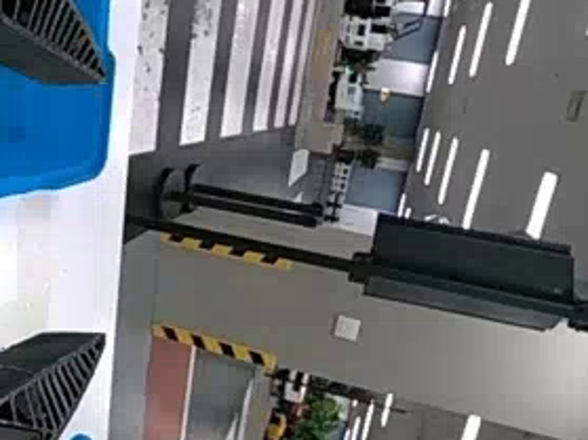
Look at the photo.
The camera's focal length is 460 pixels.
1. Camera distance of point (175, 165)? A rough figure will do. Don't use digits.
Two hundred sixty-nine centimetres.
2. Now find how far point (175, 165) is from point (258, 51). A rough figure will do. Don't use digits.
One hundred sixty-five centimetres.
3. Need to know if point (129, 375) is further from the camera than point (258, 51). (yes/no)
No.
